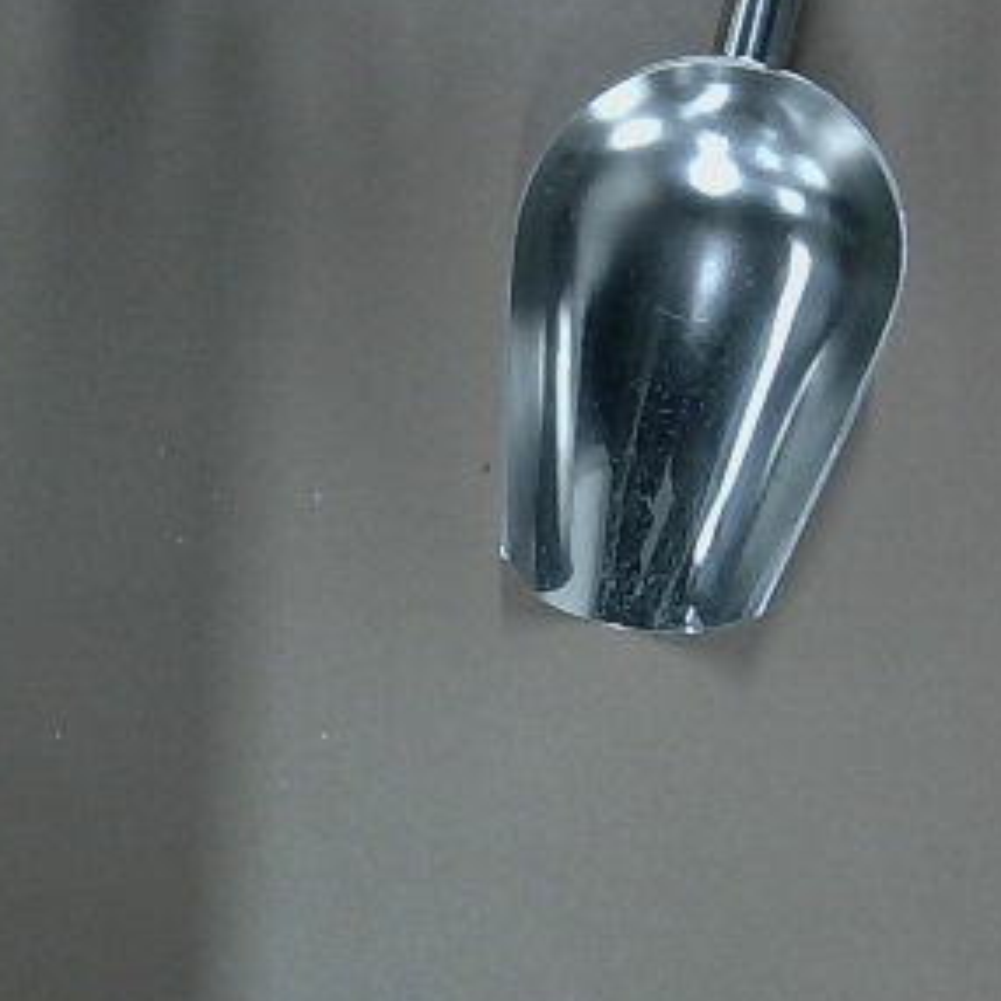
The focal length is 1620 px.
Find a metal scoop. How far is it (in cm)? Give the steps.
Position in the image: (708, 257)
Edge pixels: (557, 137), (882, 161)
Apparent size = sqrt((882 - 557)**2 + (161 - 137)**2) = 326 px
Real size ~ 8.0 cm
Distance from the camera = focal length * real size / apparent size = 1620 * 8.0 / 326 = 39.8 cm
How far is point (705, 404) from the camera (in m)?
0.418
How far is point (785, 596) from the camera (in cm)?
43.9
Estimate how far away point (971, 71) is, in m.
0.446
